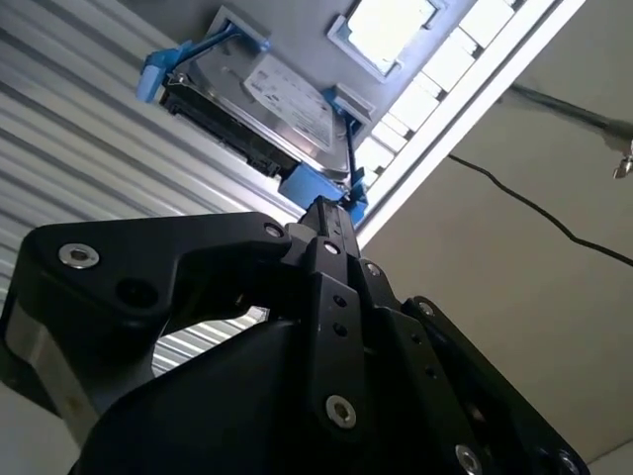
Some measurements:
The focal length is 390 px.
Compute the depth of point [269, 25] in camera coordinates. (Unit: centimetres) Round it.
29 cm
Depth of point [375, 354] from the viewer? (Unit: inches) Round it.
4 in
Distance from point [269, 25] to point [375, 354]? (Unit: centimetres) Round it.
27 cm
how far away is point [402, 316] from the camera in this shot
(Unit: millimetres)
101 mm
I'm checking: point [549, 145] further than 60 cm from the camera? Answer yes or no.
Yes
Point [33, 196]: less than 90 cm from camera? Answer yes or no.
Yes
